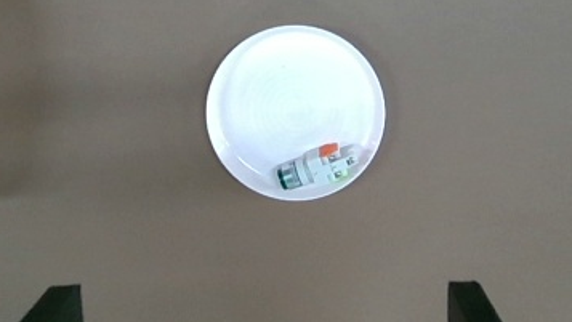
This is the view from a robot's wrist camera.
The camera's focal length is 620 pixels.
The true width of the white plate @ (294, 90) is 18.3 cm.
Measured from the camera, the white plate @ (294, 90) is 65.1 cm away.
